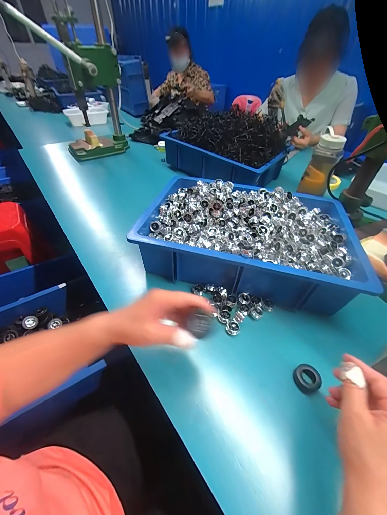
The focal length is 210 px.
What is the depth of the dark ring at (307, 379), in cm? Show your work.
Endpoints: (297, 366), (316, 391)
Physical size ≈ 4.9 cm
Apparent size = sqrt((316 - 297)^2 + (391 - 366)^2) = 31 px
Depth = focal length * physical size / apparent size = 210 * 4.9 / 31 = 33.2 cm
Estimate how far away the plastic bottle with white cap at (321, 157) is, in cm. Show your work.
Endpoints: (331, 127), (301, 193)
Physical size ≈ 24.5 cm
Apparent size = sqrt((331 - 301)^2 + (193 - 127)^2) = 72 px
Depth = focal length * physical size / apparent size = 210 * 24.5 / 72 = 71.5 cm
